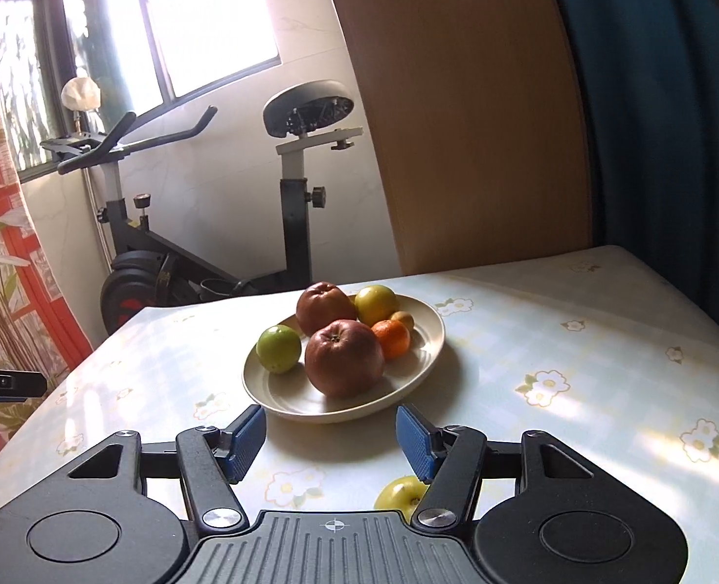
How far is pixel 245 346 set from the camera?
428 millimetres

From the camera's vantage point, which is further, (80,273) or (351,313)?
(80,273)

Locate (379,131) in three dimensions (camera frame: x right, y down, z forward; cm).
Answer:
(3.0, -21.9, 46.6)

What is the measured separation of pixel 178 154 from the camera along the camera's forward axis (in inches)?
43.28

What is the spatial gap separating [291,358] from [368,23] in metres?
0.435

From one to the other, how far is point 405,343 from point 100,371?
1.533 ft

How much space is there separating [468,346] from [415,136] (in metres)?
0.293

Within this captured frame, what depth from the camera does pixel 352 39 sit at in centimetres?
40.8

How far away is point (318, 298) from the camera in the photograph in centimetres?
36.5

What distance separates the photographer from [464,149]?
1.506 feet

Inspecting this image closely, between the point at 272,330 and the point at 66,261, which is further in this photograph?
the point at 66,261

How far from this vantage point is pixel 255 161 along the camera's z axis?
109.0 cm

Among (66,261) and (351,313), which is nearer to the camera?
(351,313)

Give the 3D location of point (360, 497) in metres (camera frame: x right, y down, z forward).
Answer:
(0.003, 0.132, 0.211)

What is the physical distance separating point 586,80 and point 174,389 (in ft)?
2.227

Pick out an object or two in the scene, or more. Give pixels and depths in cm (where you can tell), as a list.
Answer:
- cream plate [426, 365]: 28.7 cm
- dark blue curtain [665, 130]
- yellow-green fruit [399, 495]: 16.5 cm
- green fruit [279, 348]: 33.4 cm
- wooden panel [470, 130]: 44.6 cm
- exercise bike [176, 254]: 95.3 cm

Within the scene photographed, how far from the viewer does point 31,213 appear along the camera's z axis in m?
0.879

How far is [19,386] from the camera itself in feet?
0.508
